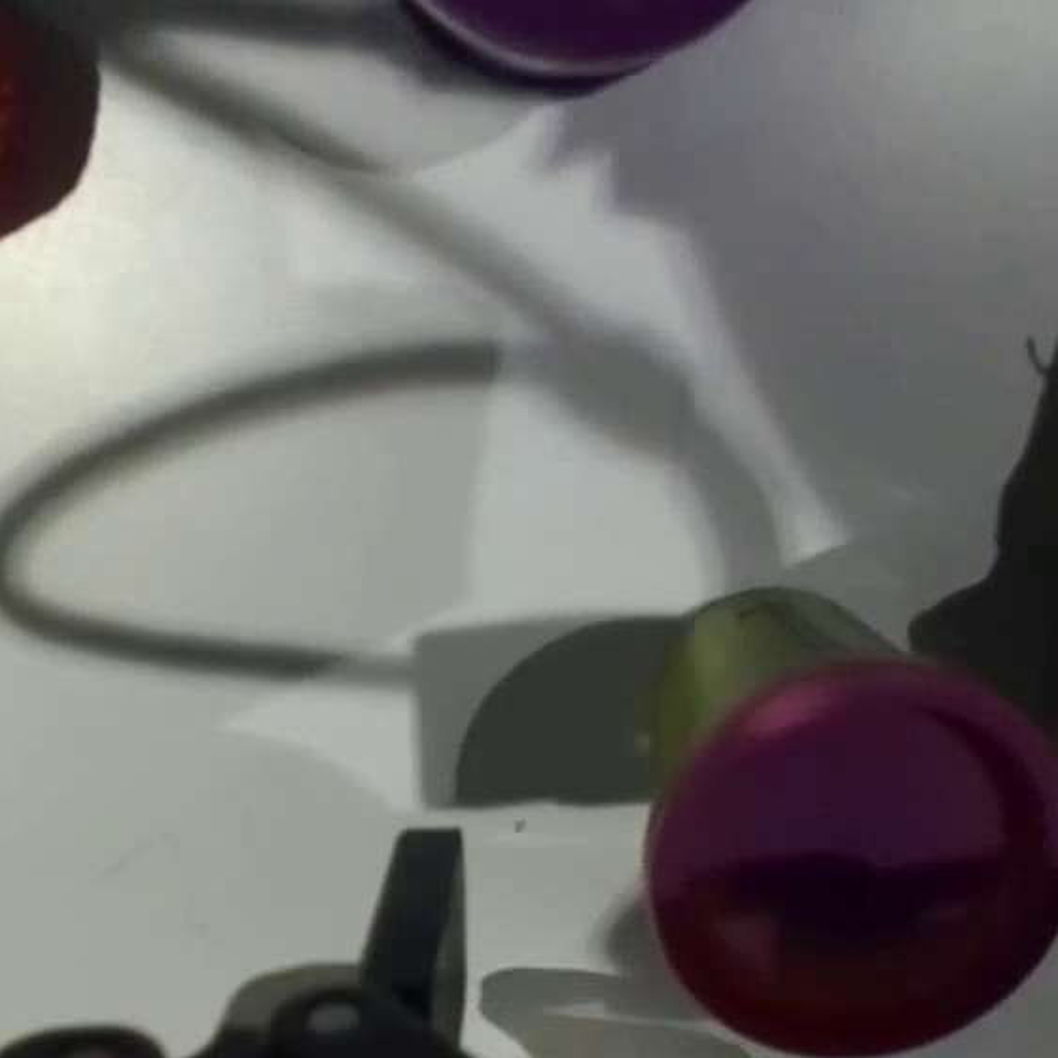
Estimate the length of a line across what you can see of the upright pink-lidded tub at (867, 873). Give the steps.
Physical size ≈ 5.1 cm
Edges: (736, 1034), (931, 662)
Size in pixels = √((931 - 736)² + (1034 - 662)²) = 420 px
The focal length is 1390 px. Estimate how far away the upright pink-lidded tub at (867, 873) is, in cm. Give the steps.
Distance = focal length × physical size / size in pixels = 1390 × 5.1 / 420 = 16.9 cm
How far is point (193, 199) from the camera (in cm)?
18.2
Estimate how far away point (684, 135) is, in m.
0.184
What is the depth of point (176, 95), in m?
0.177
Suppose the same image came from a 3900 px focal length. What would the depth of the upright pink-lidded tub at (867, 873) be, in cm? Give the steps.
Distance = focal length × physical size / size in pixels = 3900 × 5.1 / 420 = 47.4 cm
